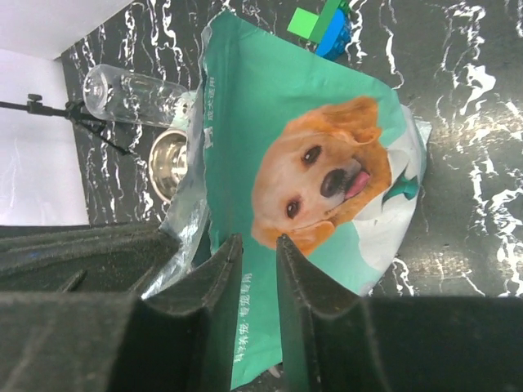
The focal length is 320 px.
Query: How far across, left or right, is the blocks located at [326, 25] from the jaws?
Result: Right 8.8cm
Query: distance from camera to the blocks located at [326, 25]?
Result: Approximately 42.6cm
